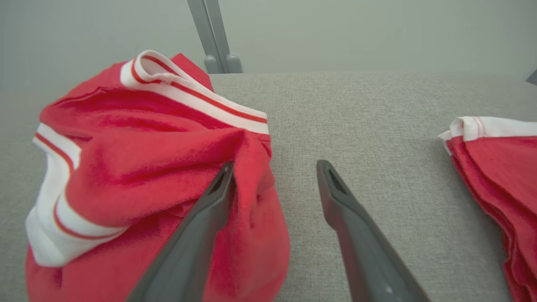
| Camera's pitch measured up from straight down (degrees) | 39 |
